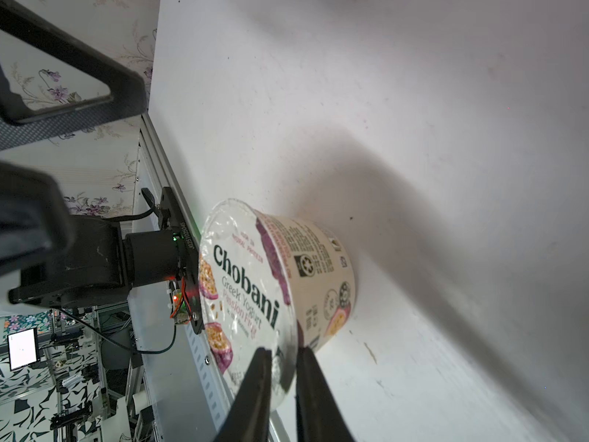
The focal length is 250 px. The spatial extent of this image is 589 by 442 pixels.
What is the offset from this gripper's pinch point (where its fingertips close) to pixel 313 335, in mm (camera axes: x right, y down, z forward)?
(14, -8, 3)

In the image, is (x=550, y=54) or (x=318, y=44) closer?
(x=550, y=54)

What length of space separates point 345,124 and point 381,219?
0.048 meters

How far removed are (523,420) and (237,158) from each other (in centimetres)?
20.4

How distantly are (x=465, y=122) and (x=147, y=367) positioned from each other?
72.3 cm

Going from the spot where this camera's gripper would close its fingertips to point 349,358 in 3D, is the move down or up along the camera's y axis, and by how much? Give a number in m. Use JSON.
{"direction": "down", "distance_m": 0.022}

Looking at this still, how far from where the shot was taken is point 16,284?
0.680ft

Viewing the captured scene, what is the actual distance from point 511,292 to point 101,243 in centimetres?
33.2

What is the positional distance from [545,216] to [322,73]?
0.362 ft

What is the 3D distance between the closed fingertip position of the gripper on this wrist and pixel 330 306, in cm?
3.2

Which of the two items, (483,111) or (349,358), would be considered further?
(349,358)

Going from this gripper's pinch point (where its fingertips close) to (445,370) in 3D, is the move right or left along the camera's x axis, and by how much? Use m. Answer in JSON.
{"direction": "right", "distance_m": 0.069}

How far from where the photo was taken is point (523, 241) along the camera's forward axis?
0.087 m

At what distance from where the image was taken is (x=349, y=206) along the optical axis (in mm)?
132

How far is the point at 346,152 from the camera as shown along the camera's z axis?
5.12 inches

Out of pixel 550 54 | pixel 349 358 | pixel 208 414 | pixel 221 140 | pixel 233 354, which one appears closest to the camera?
pixel 550 54

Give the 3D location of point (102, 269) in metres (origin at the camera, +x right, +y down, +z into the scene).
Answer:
(-0.203, 0.048, 0.245)

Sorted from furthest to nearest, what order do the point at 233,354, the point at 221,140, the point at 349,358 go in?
1. the point at 221,140
2. the point at 349,358
3. the point at 233,354

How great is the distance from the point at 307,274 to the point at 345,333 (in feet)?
0.205

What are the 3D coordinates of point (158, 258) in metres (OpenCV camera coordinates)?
(-0.168, 0.043, 0.291)

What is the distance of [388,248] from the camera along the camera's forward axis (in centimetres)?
12.0

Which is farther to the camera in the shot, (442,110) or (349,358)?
(349,358)

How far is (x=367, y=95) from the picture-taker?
119mm

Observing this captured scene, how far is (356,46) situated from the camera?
0.398 ft

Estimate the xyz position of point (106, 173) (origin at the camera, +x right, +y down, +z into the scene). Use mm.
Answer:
(-405, -95, 498)

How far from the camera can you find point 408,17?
4.12 inches

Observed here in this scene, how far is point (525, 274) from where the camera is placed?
8.8 cm
